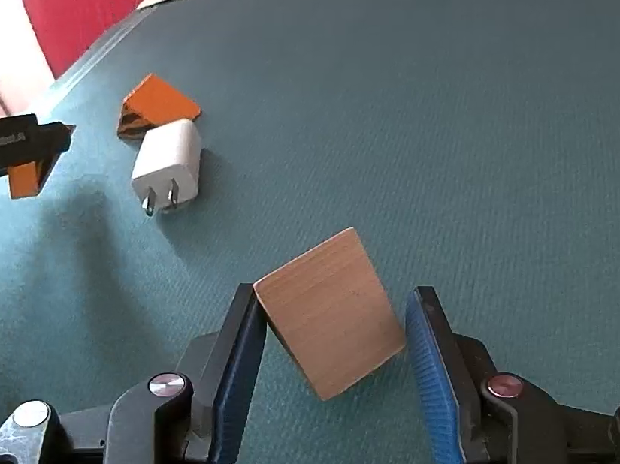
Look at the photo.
1. How distant is the wooden block near (329, 309) from the charger near (170, 150)?
A. 556 millimetres
B. 272 millimetres
C. 133 millimetres
C
2. Estimate the wooden block near (329, 309)'s real width, not how big it looks in the image.
A. 30 millimetres
B. 139 millimetres
C. 64 millimetres
A
3. Between the wooden block near (329, 309) and the charger, which is at greater depth?
A. the wooden block
B. the charger
B
